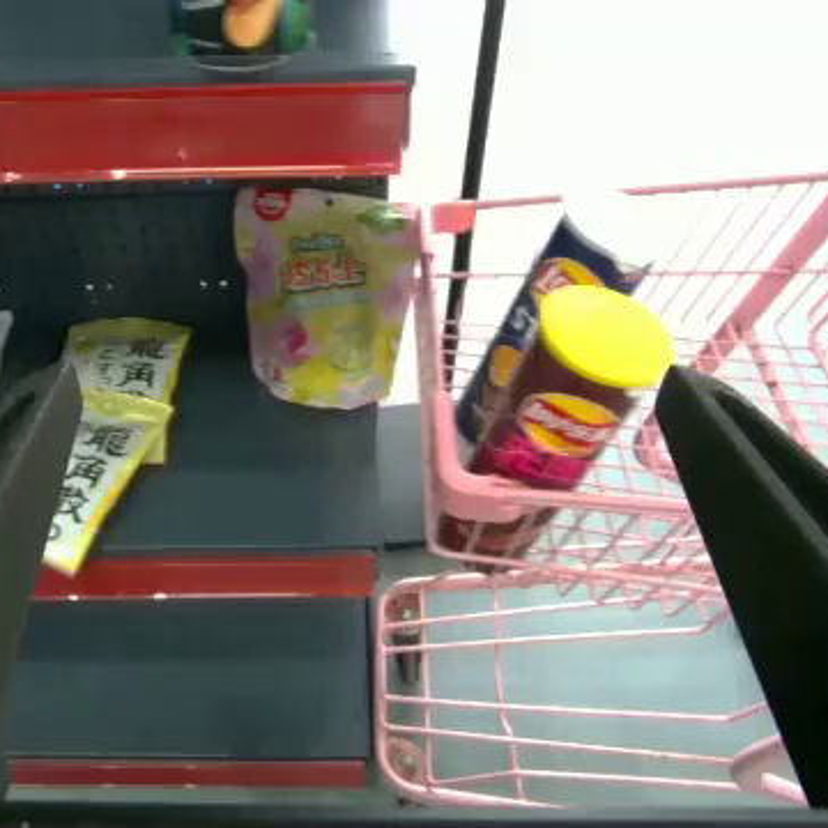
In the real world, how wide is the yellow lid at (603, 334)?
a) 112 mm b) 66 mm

b)

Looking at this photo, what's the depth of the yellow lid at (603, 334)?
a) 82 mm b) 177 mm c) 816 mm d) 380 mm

d)

